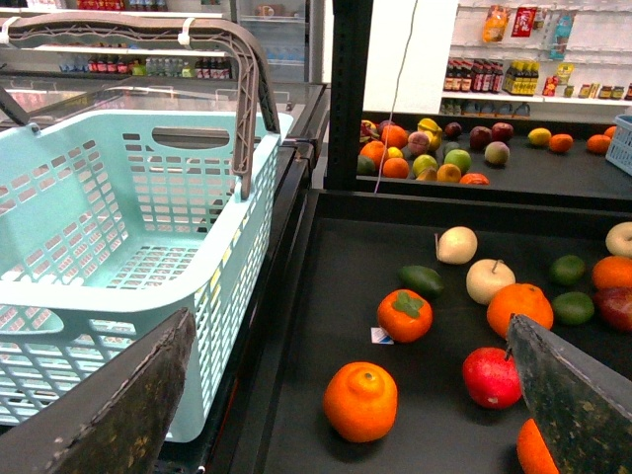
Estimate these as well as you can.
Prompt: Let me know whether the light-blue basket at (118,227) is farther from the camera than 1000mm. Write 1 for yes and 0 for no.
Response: 0

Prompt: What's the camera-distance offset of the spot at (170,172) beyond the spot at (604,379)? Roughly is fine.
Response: ~462mm

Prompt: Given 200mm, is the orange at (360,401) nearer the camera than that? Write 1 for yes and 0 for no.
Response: 0

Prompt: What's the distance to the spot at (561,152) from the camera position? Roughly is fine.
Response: ~1478mm

